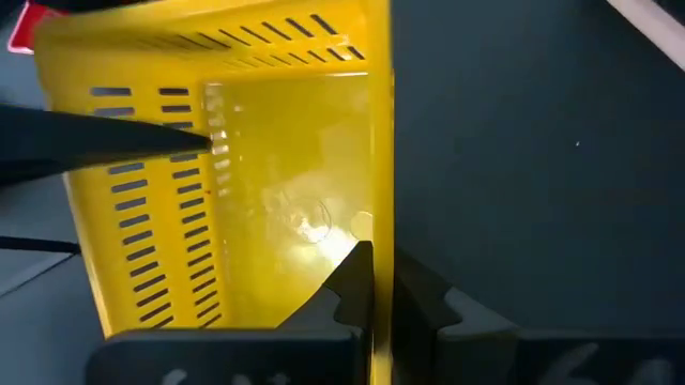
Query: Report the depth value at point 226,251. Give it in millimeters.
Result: Depth: 183 mm.
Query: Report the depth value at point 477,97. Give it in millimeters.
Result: Depth: 240 mm.
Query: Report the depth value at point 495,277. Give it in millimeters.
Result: Depth: 213 mm.
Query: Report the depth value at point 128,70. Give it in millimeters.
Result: Depth: 134 mm.
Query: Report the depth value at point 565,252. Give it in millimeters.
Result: Depth: 205 mm.
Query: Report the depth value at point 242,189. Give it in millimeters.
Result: Depth: 173 mm.
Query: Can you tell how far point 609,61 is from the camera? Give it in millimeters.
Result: 220 mm, roughly.
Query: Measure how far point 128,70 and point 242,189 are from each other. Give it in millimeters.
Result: Approximately 69 mm.
